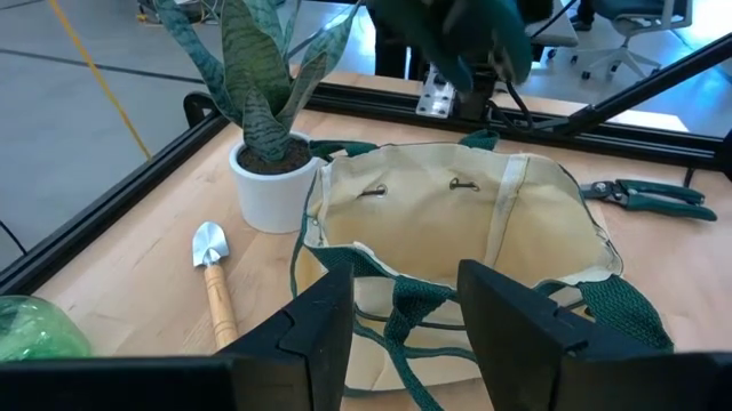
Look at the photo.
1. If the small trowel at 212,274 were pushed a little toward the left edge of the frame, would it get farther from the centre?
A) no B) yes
B)
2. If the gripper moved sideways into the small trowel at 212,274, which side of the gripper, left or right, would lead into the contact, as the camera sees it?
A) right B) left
B)
